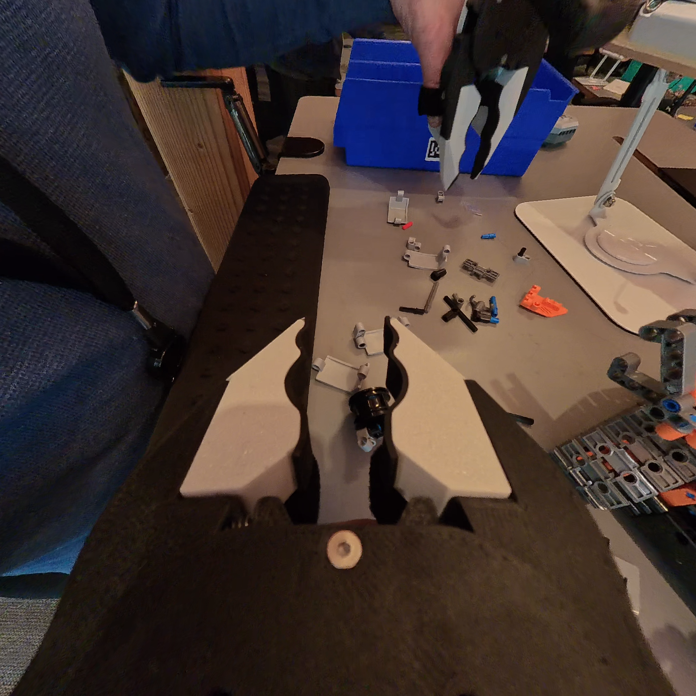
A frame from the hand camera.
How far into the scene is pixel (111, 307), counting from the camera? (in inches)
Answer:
6.8 in
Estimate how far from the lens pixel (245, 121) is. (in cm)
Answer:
48.3 cm
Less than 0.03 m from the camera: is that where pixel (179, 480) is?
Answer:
No
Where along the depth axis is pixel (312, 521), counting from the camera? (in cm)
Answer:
17.9 cm
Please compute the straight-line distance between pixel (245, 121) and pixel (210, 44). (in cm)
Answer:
21.6 cm
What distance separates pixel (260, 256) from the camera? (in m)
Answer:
0.288 m
